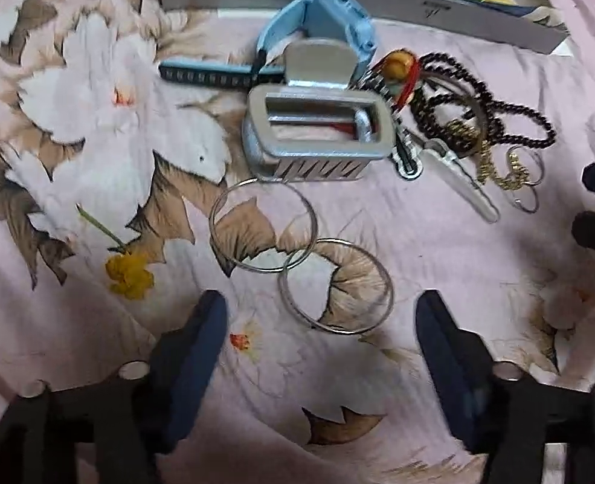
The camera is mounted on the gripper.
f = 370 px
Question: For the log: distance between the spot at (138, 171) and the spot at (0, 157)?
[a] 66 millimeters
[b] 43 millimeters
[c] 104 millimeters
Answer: a

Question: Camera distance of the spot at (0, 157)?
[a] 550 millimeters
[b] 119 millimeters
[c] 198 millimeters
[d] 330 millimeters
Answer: b

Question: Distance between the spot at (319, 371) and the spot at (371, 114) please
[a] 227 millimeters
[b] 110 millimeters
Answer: b

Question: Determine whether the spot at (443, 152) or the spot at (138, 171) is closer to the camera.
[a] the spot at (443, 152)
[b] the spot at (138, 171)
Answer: b

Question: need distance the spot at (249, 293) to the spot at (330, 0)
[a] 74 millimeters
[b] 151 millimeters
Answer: b

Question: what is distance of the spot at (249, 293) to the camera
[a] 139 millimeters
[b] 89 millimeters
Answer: a

